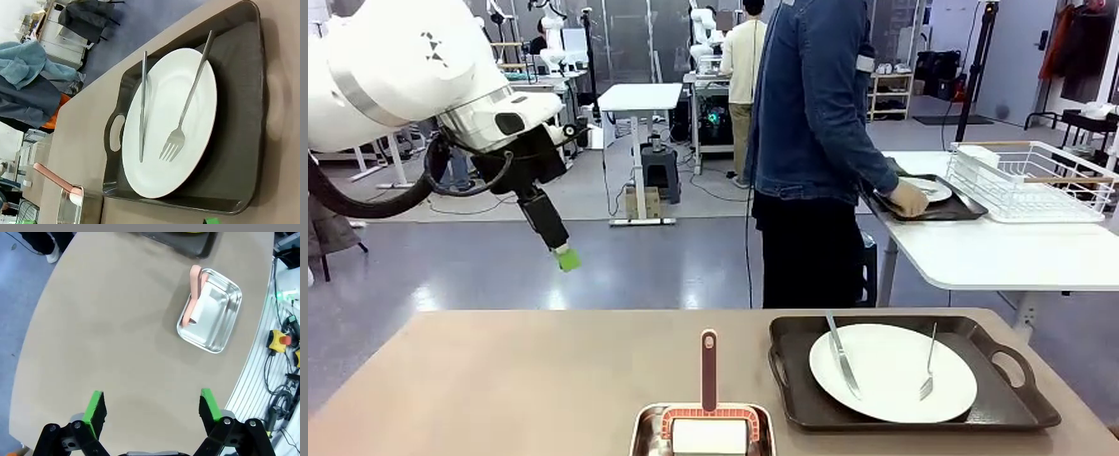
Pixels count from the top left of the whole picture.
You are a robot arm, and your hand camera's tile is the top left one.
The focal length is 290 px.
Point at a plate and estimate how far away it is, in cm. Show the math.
Location: (170, 125)
Endpoints: (146, 197), (192, 49)
Size in the image = sqrt((192 - 146)^2 + (197 - 49)^2) = 155 px
Real size ≈ 25.4 cm
Depth = focal length * real size / size in the image = 290 * 25.4 / 155 = 47.5 cm
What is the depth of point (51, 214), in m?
1.048
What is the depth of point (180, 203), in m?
0.398
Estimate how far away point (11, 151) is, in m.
4.215
